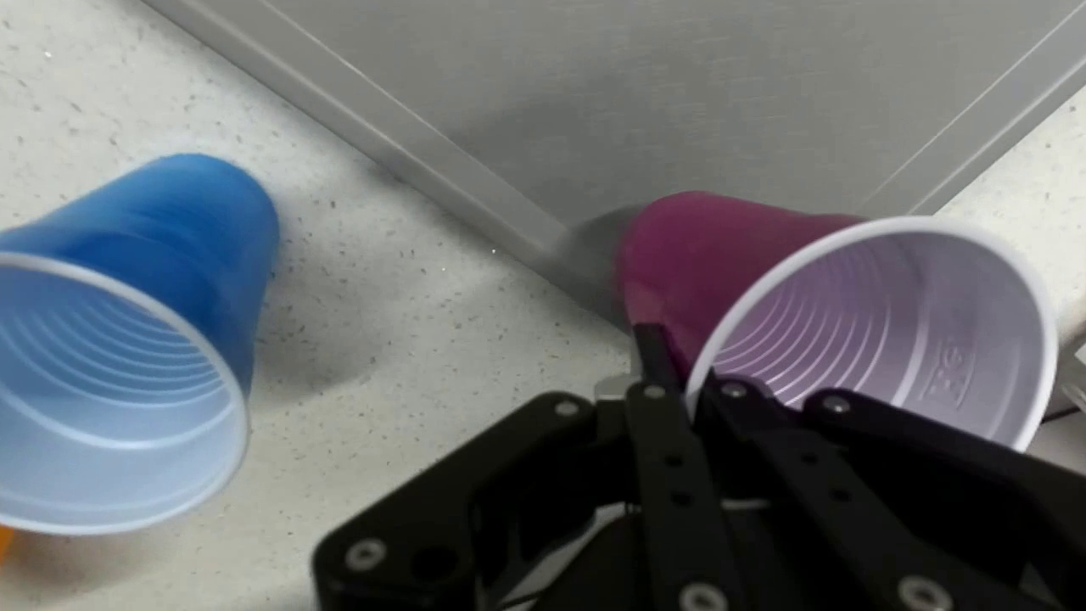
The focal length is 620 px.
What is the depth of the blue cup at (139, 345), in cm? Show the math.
Physical size ≈ 12.0 cm
Endpoints: (139, 168), (139, 528)
Size in the image = 528 - 168 = 360 px
Depth = focal length · physical size / size in the image = 620 · 12.0 / 360 = 20.7 cm
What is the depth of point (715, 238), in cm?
16.3
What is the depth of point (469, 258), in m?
0.281
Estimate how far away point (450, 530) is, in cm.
8.8
